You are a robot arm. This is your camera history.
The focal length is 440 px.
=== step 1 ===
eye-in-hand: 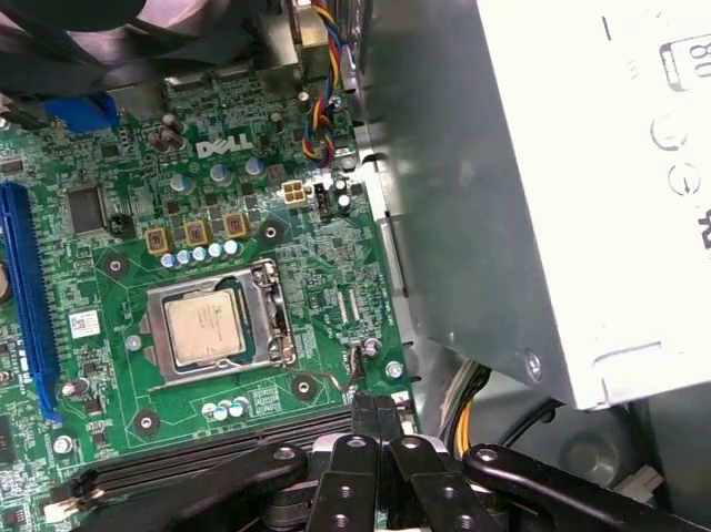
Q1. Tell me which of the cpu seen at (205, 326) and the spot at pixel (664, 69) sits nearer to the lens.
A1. the spot at pixel (664, 69)

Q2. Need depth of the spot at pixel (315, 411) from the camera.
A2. ~21.0 cm

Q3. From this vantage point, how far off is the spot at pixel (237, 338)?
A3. ~20.5 cm

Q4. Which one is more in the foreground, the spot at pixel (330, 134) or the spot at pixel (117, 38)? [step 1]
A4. the spot at pixel (117, 38)

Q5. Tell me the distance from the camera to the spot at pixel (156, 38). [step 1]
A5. ~15.9 cm

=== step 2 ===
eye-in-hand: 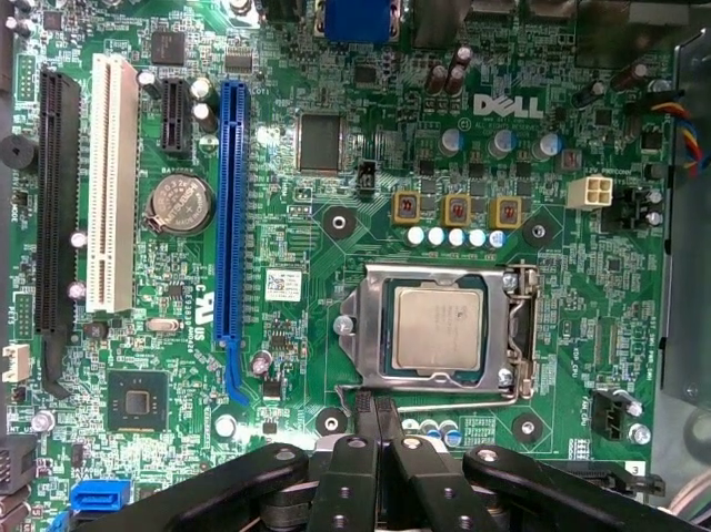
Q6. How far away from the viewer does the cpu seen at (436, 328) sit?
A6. ~16.2 cm

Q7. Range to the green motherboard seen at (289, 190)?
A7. ~16.4 cm

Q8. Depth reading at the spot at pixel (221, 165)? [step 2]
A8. ~15.2 cm

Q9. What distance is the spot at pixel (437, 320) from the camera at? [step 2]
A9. ~16.2 cm

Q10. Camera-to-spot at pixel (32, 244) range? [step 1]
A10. ~20.7 cm

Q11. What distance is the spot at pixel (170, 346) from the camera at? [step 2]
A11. ~16.4 cm

